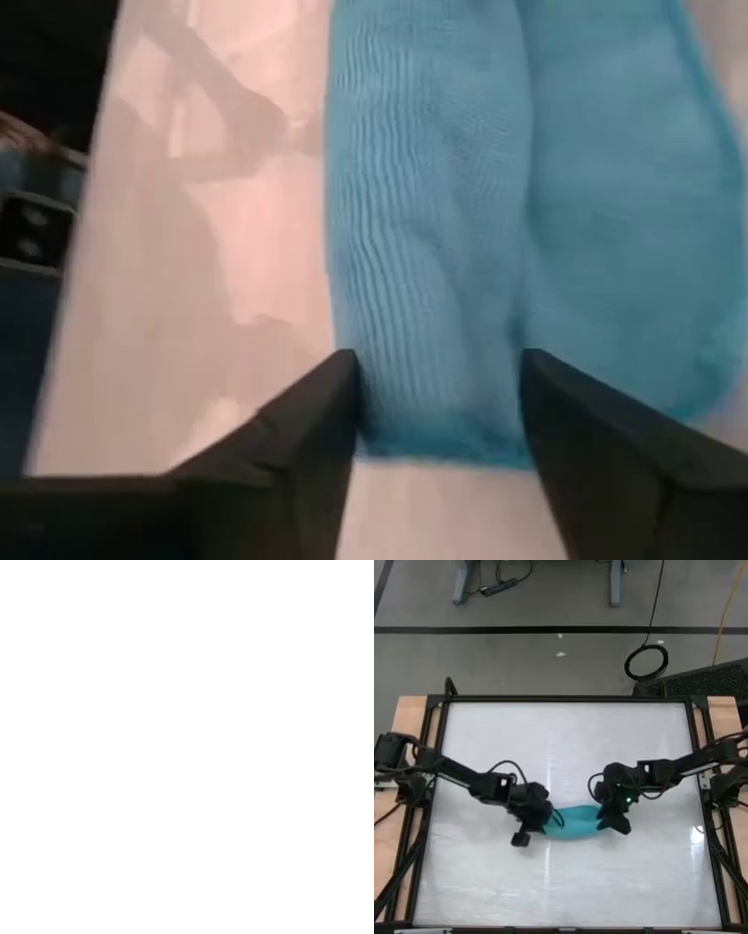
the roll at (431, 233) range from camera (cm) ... 11.4
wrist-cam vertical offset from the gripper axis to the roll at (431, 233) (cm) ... up by 2.6
